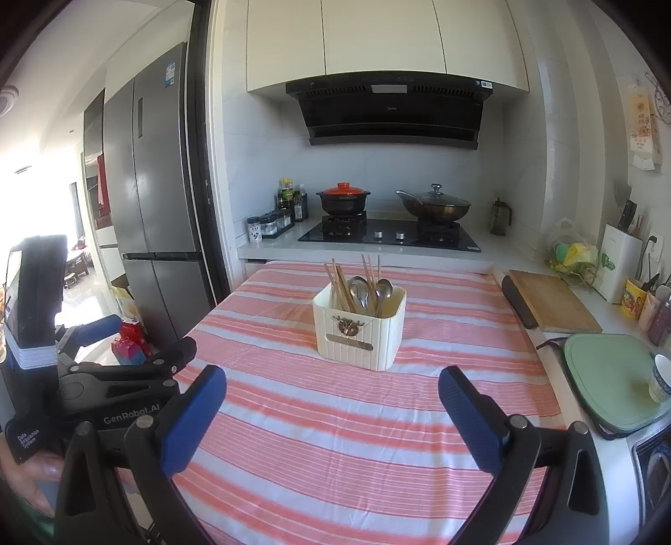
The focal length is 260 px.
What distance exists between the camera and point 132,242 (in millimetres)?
1166

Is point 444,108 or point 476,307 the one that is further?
point 444,108

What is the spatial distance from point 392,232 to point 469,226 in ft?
1.619

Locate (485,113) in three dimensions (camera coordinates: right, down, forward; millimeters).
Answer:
(826, -942, 944)

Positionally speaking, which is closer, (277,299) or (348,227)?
(277,299)

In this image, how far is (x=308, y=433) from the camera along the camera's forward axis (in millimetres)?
359

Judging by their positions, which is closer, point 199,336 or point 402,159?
point 199,336

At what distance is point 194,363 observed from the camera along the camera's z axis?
499mm

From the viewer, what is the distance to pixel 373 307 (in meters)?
0.518

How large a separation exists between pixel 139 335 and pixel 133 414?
1879 millimetres

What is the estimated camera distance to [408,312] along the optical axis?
0.642 meters

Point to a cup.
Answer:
[661, 377]

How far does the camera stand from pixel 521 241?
0.920 m

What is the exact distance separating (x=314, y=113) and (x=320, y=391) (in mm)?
1220

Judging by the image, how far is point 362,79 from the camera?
2.547 ft

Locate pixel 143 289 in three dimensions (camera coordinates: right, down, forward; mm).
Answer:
(-1186, -2, 1318)

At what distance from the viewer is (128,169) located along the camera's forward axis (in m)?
0.944

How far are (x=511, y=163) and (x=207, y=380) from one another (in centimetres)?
143.8
